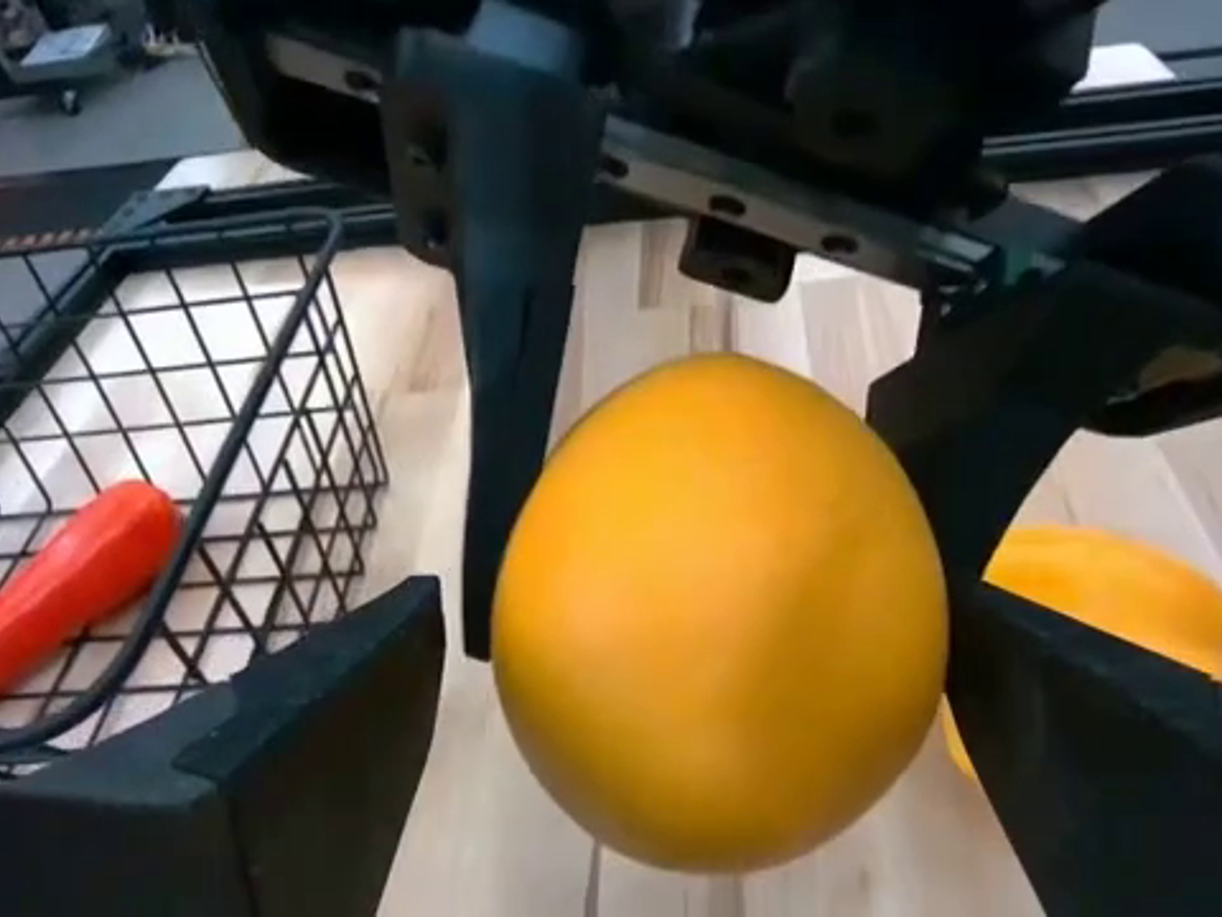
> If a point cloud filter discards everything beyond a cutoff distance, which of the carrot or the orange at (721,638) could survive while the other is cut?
the orange
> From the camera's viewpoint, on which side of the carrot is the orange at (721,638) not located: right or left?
left
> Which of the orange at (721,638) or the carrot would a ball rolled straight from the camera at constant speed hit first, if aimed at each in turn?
the orange
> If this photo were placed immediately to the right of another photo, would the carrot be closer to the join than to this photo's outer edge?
yes
